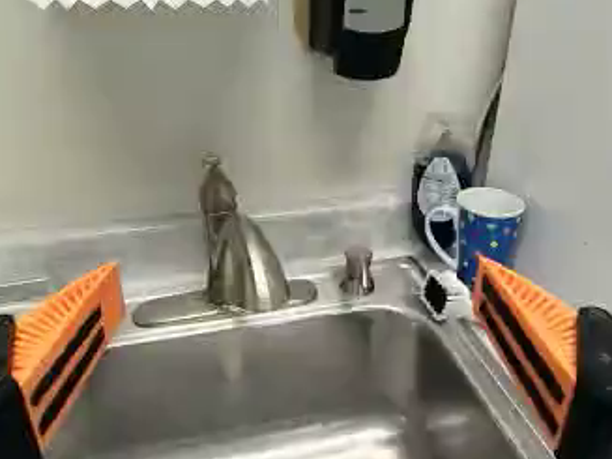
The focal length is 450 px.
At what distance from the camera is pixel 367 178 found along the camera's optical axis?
2.411 ft

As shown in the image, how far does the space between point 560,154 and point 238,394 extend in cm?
52.9

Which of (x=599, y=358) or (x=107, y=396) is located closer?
(x=599, y=358)

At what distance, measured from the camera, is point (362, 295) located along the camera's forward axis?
2.233 feet

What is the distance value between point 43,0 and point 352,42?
332mm

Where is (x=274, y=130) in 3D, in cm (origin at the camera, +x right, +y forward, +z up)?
(-4.8, 65.5, 14.9)

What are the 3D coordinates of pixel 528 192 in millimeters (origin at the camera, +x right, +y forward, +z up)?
(302, 613, 53)

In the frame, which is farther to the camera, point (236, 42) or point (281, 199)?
point (281, 199)

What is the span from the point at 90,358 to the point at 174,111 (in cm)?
50.2

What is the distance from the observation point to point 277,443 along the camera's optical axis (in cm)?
68.6

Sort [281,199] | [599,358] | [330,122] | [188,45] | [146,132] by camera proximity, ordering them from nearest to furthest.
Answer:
1. [599,358]
2. [188,45]
3. [146,132]
4. [330,122]
5. [281,199]

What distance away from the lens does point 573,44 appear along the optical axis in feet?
1.631

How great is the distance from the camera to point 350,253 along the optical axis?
66.9cm

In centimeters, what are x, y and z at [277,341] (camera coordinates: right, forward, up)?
(-4.0, 64.7, -15.2)

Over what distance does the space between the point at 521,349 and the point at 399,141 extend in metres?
0.592

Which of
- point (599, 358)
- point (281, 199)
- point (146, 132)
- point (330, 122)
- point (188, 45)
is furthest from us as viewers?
point (281, 199)

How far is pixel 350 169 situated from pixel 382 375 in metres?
0.310

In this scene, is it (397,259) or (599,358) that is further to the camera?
(397,259)

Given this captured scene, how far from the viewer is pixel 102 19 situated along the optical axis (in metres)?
0.522

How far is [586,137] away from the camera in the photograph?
506 millimetres

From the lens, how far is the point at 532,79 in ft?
1.874

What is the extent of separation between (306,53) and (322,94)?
6.6 centimetres

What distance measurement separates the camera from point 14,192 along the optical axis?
0.607m
